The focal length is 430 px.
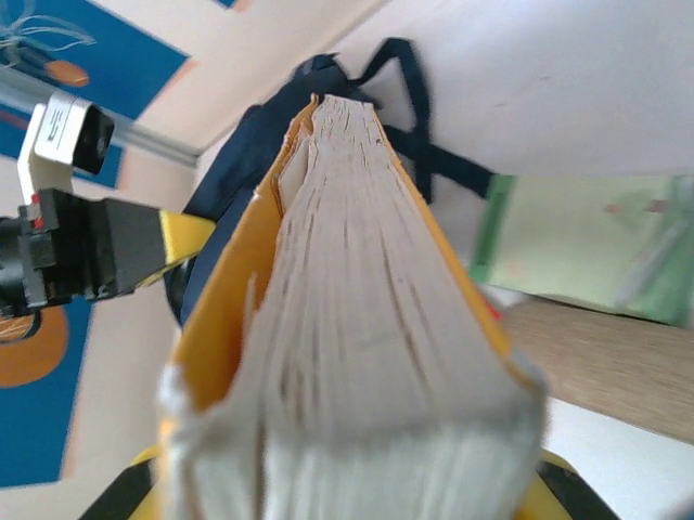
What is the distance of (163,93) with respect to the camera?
779mm

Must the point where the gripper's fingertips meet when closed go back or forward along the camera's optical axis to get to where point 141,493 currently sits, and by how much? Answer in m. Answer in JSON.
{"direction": "back", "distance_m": 0.034}

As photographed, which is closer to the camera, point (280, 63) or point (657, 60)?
point (657, 60)

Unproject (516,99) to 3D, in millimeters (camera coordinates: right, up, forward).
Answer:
(153, 144, 378)

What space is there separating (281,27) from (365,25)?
13.8 cm

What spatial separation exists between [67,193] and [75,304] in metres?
0.60

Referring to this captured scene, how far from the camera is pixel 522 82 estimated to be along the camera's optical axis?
1.238 ft

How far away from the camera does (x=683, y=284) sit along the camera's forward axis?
9.79 inches

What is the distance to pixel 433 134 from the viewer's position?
1.445 ft

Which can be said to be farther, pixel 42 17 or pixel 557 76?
pixel 42 17

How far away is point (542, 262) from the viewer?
12.21 inches

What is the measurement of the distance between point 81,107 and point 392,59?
0.37 metres

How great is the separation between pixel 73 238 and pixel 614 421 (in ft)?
1.16

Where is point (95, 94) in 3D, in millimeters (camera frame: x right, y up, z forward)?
(-463, 308, 785)

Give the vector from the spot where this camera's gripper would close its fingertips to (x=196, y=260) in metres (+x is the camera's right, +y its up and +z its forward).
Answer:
(-0.102, 0.033, 0.194)

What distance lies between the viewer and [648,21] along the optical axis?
31.2 cm

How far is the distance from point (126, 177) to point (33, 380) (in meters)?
0.41

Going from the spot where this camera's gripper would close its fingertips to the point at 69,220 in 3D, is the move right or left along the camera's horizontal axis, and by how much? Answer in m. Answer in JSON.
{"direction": "left", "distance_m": 0.163}

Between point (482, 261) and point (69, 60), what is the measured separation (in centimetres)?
75.3

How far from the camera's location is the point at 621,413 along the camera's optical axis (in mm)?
241

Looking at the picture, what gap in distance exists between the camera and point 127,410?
76.7 centimetres

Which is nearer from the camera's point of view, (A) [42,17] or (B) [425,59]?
(B) [425,59]

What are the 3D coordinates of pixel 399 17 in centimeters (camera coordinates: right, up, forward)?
(6.9, 30.5, 53.2)

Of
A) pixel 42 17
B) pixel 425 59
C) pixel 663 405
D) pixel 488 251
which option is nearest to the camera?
pixel 663 405

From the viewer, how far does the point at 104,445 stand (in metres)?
0.73

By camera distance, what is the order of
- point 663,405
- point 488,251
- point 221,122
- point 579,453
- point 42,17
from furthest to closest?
point 221,122 → point 42,17 → point 488,251 → point 579,453 → point 663,405

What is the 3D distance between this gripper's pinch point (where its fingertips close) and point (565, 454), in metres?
0.26
